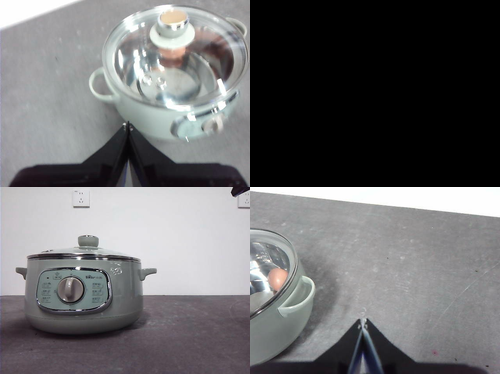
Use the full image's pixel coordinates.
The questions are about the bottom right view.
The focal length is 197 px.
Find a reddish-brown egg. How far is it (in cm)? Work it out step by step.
Pixel: (278, 278)
Edges: (272, 287), (281, 269)
Span in the image = √((281 − 272)² + (287 − 269)²) = 20 px
Physical span ≈ 4.1 cm
Depth = focal length × physical span / span in the image = 197 × 4.1 / 20 = 40.4 cm
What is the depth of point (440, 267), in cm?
51.3
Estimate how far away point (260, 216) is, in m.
0.698
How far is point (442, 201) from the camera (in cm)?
67.4
